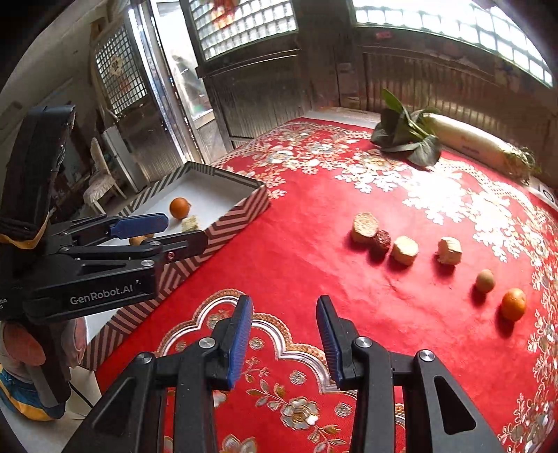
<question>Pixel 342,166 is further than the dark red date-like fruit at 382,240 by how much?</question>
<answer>About 4.9 in.</answer>
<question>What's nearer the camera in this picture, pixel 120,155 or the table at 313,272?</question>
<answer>The table at 313,272.</answer>
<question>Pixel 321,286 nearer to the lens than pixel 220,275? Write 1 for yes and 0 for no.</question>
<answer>1</answer>
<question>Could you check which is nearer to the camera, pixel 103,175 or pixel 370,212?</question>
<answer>Pixel 370,212.</answer>
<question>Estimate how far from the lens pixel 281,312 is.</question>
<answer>About 7.3 in.</answer>
